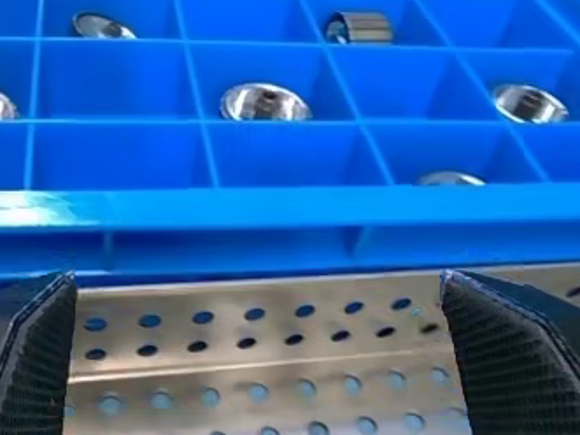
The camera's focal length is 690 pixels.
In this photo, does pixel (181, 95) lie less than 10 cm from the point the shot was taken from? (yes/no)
No.
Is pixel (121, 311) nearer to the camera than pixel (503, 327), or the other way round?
Pixel (503, 327).
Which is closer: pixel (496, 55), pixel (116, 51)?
Pixel (116, 51).
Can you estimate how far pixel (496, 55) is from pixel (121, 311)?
19.8 cm.
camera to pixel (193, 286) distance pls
17.7 cm.
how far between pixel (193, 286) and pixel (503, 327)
10.0 cm.
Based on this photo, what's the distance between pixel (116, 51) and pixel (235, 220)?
11.0 cm.
